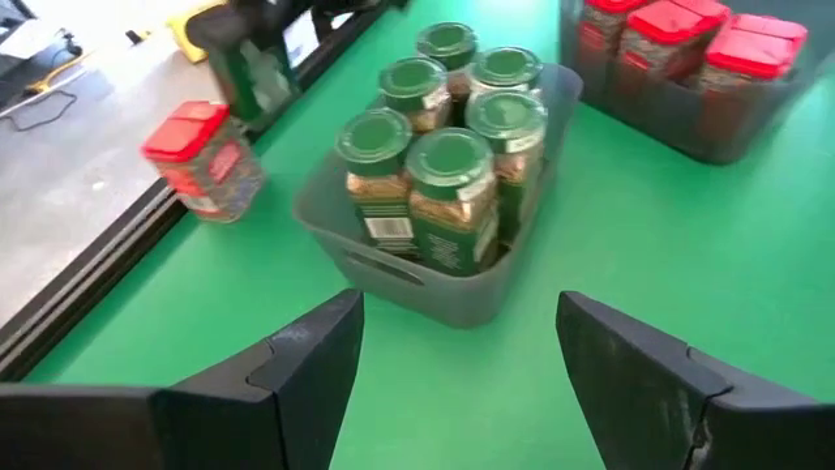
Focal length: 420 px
**Question:** Tool tip moves 0.05 m along its heading. Still short of the grey tray near [459, 300] afterwards? True or false?
**Answer:** True

